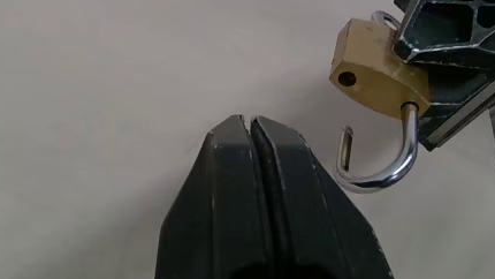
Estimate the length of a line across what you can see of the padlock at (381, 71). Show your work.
Real size ~ 2.9 cm
Edges: (339, 36), (425, 109)
Size in pixels = sqrt((425 - 339)**2 + (109 - 36)**2) = 113 px
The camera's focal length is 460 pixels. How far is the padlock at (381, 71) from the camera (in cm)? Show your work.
Distance = focal length * real size / size in pixels = 460 * 2.9 / 113 = 11.8 cm
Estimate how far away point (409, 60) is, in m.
0.119
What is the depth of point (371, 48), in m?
0.119
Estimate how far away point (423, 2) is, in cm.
12.2
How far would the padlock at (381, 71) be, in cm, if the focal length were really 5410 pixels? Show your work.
Distance = focal length * real size / size in pixels = 5410 * 2.9 / 113 = 138.8 cm
